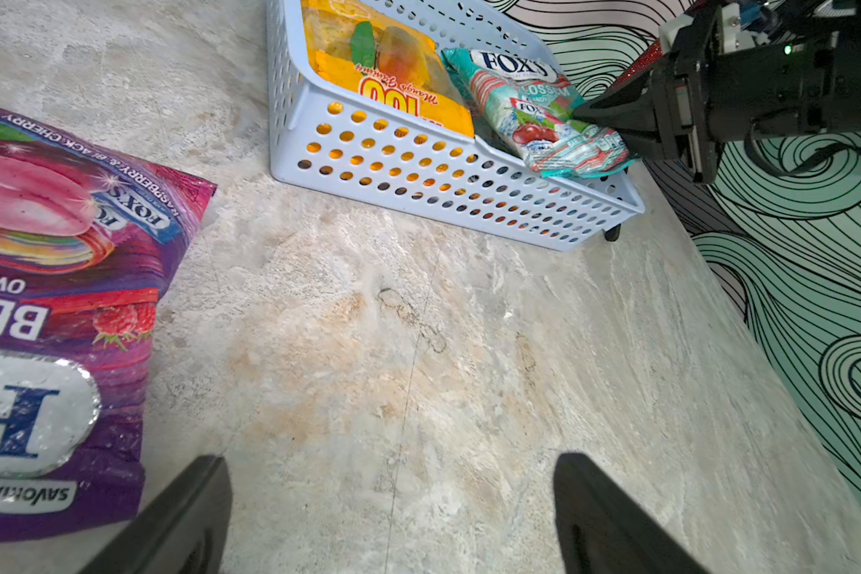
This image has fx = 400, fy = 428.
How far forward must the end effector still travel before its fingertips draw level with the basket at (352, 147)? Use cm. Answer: approx. 18.7cm
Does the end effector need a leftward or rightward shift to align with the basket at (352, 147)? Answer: left
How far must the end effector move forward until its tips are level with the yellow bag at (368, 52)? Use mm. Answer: approx. 251mm
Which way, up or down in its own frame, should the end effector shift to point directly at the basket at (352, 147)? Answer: up
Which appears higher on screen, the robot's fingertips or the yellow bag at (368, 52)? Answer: the yellow bag at (368, 52)
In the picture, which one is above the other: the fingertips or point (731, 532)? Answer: the fingertips
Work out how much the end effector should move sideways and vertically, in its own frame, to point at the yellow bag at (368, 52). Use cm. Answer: left 1.6cm, then up 7.3cm
